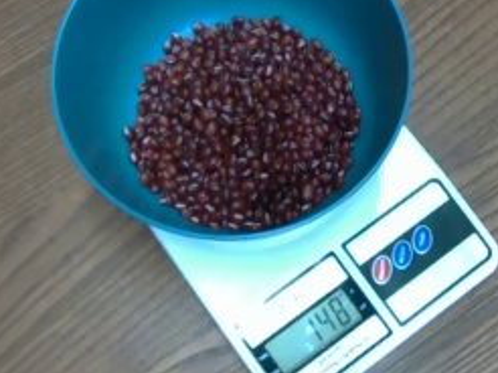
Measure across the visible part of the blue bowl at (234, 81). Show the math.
Real size ≈ 16.6 cm
Edges: (53, 73), (409, 89)
Size in the image = √((409 − 53)² + (89 − 73)²) = 356 px
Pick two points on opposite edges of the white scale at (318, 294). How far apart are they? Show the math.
Real size ≈ 15.0 cm
Edges: (222, 329), (441, 172)
Size in the image = √((441 − 222)² + (329 − 172)²) = 269 px
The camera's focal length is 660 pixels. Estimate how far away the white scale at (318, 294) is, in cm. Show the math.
Distance from the camera = focal length × real size / size in the image = 660 × 15.0 / 269 = 36.8 cm
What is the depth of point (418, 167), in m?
0.376
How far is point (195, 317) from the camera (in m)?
0.374
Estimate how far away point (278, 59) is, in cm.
35.8
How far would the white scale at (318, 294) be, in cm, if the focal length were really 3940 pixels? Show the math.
Distance from the camera = focal length × real size / size in the image = 3940 × 15.0 / 269 = 219.7 cm
